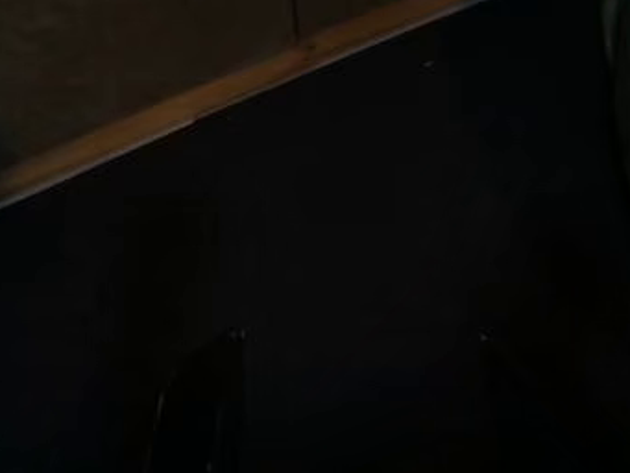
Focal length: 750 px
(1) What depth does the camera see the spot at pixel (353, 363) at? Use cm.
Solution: 72.2cm
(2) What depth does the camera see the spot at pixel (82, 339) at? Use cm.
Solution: 73.6cm
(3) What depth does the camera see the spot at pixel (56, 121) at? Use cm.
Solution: 66.2cm
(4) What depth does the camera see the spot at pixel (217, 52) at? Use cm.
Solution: 67.5cm
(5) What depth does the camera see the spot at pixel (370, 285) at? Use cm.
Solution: 74.4cm
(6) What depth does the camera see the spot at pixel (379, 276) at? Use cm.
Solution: 74.7cm
